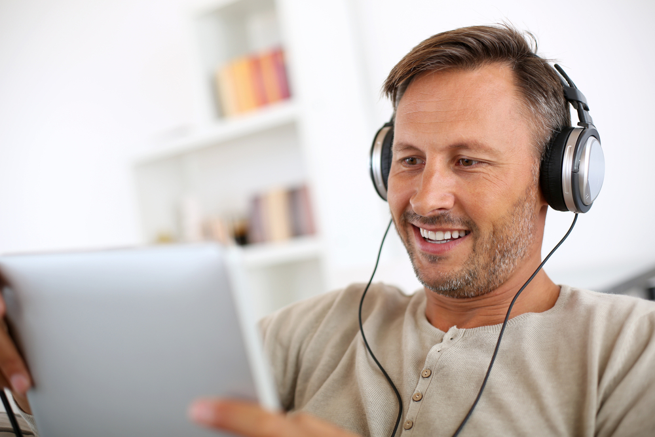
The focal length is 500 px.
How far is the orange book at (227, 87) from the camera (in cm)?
229.5
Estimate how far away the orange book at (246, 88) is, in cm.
225.4
